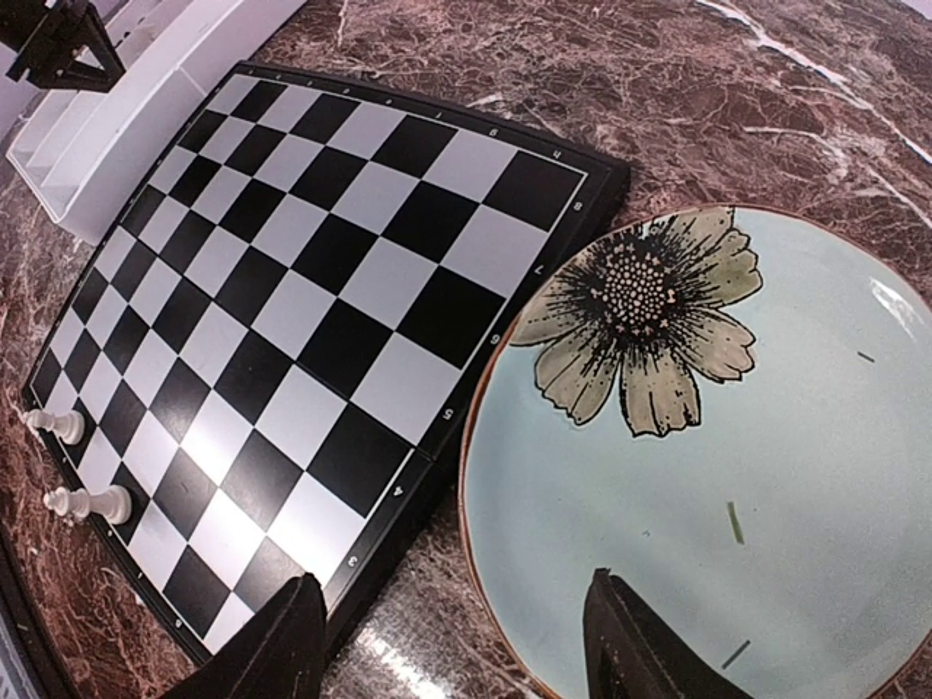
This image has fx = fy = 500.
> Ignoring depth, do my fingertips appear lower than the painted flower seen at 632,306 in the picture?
Yes
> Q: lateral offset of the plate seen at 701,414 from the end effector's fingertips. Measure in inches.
Right by 3.4 in
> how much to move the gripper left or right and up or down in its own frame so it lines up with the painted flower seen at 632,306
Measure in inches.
Right by 2.5 in, up by 1.1 in
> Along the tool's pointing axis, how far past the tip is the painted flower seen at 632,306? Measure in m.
0.102 m
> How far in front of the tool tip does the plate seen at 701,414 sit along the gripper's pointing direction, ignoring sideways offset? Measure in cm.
7.4 cm
